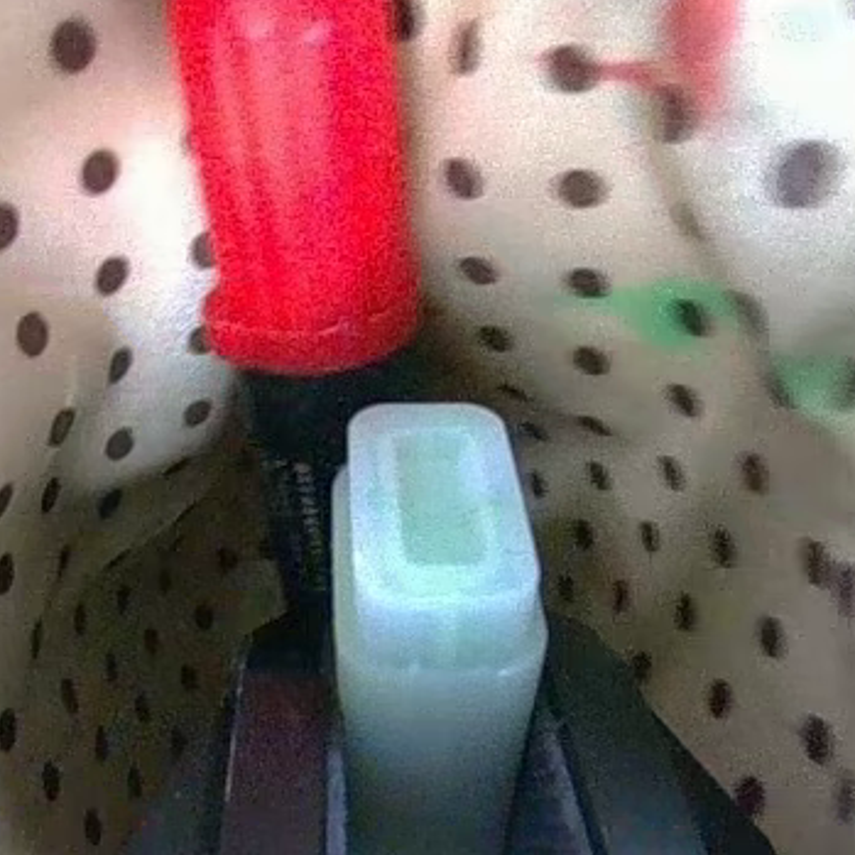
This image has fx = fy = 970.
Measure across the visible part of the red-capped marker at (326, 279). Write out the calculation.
Real span ≈ 1.8 cm
Endpoints: (211, 294), (416, 269)
Span in pixels = √((416 - 211)² + (294 - 269)²) = 207 px
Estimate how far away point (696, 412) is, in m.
0.09
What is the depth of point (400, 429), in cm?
7.6
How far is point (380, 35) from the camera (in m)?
0.07
